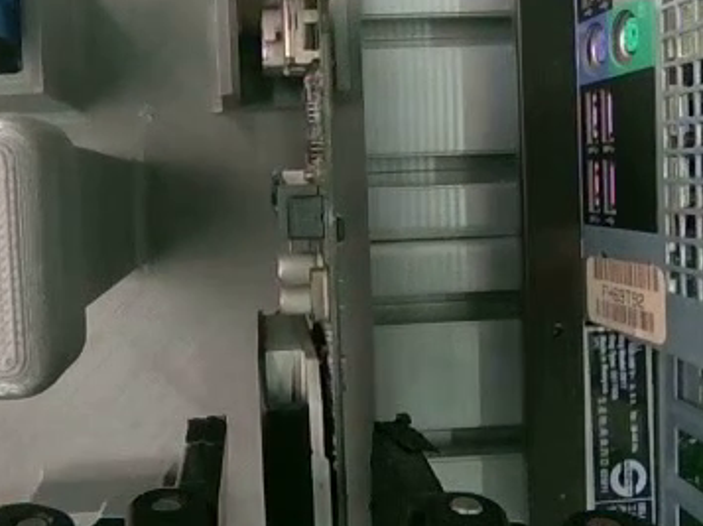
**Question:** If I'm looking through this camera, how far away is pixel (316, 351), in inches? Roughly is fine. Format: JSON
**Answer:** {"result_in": 6}

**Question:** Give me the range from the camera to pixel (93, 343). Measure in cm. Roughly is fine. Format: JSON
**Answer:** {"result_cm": 21}

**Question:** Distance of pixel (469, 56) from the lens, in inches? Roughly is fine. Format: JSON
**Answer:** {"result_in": 9}

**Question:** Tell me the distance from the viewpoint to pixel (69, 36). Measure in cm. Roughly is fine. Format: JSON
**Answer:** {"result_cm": 19}

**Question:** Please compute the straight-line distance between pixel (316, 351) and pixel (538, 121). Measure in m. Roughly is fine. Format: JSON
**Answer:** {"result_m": 0.10}

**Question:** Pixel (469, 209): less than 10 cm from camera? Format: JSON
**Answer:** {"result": false}

